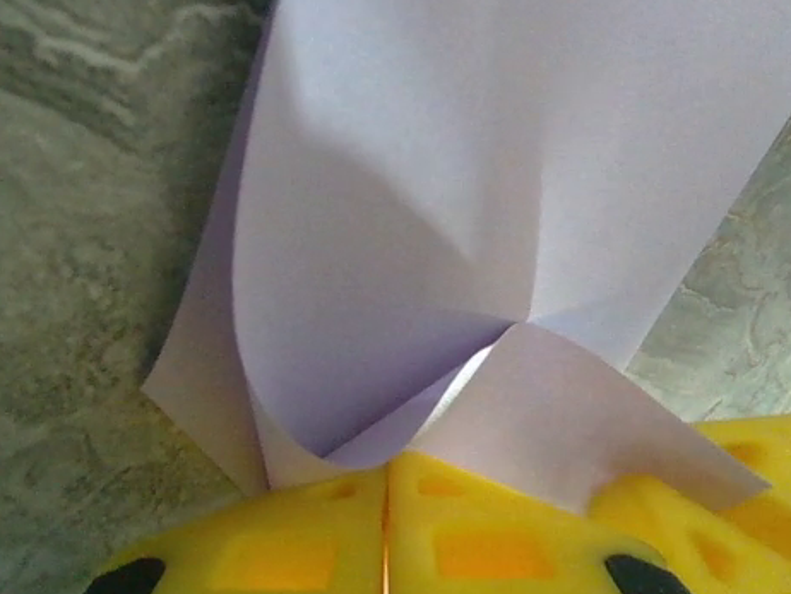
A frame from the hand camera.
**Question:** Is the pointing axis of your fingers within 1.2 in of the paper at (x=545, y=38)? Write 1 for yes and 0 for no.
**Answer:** 0

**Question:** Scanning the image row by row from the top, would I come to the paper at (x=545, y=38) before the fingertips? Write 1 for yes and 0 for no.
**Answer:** 1

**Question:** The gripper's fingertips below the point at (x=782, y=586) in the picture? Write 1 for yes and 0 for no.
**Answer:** 0

